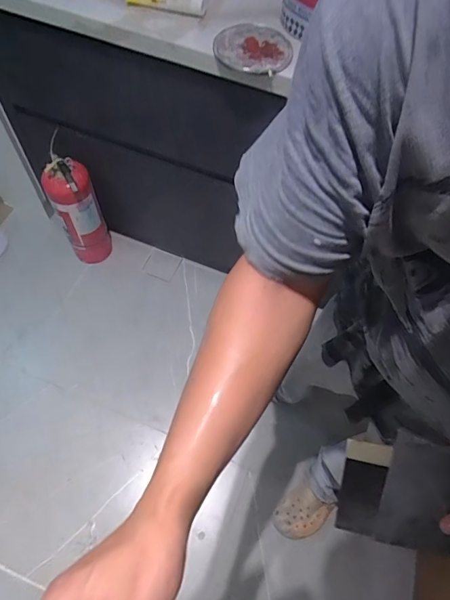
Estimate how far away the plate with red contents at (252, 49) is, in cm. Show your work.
Edges: (213, 41), (292, 56)
Actual size ≈ 15.7 cm
Apparent size = √((292 − 213)² + (56 − 41)²) = 80 px
Focal length ≈ 420 px
Depth = focal length × actual size / apparent size = 420 × 15.7 / 80 = 82.4 cm
